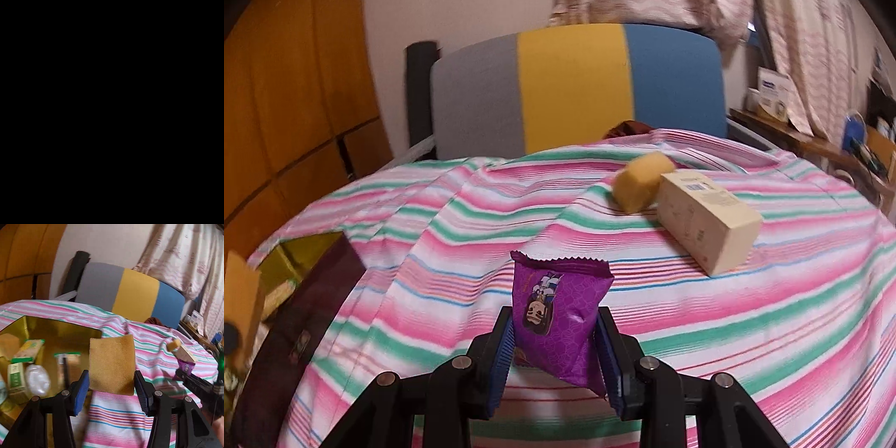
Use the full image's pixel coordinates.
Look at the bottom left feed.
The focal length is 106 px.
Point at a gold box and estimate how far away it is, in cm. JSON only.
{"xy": [64, 331], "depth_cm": 27.9}
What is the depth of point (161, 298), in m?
0.893
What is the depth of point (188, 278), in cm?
75.6
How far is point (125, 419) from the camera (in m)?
0.147
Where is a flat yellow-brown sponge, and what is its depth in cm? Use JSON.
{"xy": [112, 363], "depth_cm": 12.9}
